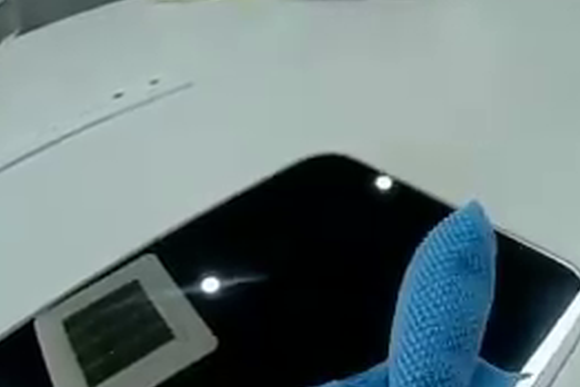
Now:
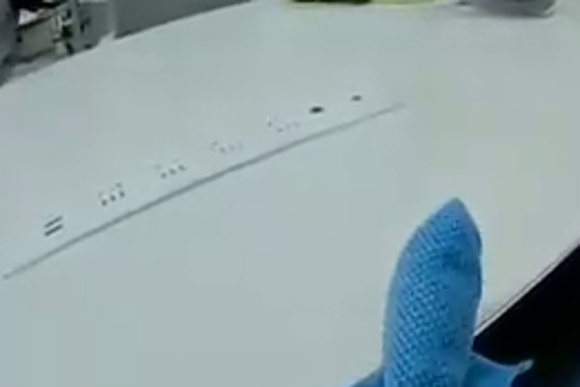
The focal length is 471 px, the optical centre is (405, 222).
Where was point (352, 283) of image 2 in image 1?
[79, 226]
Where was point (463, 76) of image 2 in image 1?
[258, 55]
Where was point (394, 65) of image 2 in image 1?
[206, 50]
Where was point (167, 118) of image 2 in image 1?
[15, 112]
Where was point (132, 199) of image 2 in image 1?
out of view
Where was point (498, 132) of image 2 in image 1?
[256, 101]
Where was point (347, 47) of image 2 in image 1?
[178, 37]
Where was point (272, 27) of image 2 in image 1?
[130, 23]
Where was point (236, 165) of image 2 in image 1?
[44, 145]
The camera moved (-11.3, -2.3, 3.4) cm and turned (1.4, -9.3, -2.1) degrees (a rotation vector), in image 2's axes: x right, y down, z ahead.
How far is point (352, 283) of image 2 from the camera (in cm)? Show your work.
In image 1: (79, 226)
Lens distortion: too large to triangulate
Depth ≈ 19.2 cm
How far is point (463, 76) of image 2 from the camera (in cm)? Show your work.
In image 1: (258, 55)
Lens distortion: too large to triangulate
Depth ≈ 38.8 cm
